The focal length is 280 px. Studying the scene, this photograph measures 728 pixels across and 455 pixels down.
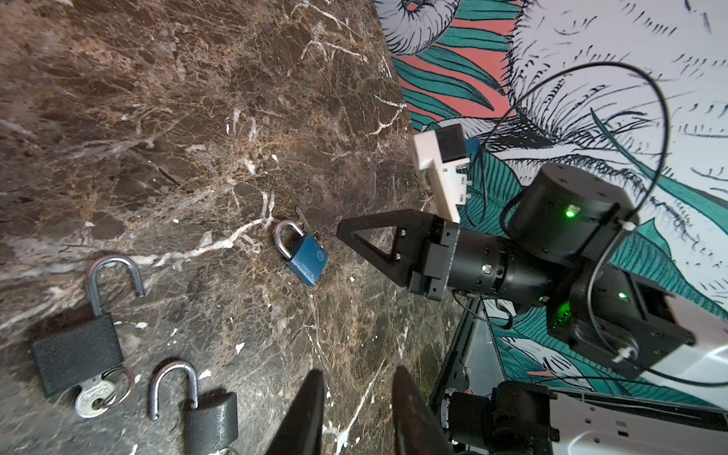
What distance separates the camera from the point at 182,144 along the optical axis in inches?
8.29

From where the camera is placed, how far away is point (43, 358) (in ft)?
0.439

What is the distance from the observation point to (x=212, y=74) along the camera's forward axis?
0.239m

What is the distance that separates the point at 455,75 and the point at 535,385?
512 mm

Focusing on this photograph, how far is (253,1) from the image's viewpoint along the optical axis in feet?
0.944

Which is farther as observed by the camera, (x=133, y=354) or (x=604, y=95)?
(x=604, y=95)

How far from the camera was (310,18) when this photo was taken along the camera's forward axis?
14.07 inches

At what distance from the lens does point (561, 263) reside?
0.234 m

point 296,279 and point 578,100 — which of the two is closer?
point 296,279

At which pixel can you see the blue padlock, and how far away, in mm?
[306,261], 272 mm

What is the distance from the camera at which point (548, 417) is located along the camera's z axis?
0.362 metres

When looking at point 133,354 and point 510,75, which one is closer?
point 133,354

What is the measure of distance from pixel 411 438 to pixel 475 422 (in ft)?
1.375

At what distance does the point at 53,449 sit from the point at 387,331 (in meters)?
0.306

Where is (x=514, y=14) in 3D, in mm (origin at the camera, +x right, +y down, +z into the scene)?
(256, -339, 483)

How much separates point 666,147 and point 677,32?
14.6cm

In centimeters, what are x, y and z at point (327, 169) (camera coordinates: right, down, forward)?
(-4.5, -6.6, 33.7)

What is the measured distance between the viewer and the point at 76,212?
158 mm
